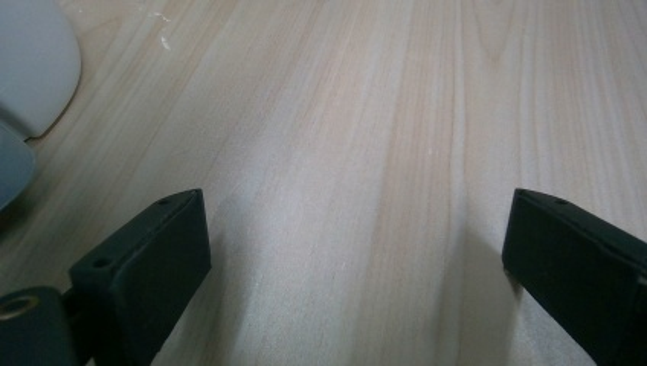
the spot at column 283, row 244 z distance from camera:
10 cm
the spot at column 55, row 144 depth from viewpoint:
12 cm
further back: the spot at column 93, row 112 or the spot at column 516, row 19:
The spot at column 516, row 19
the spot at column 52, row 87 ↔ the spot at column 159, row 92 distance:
3 cm
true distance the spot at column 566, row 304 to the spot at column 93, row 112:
16 cm
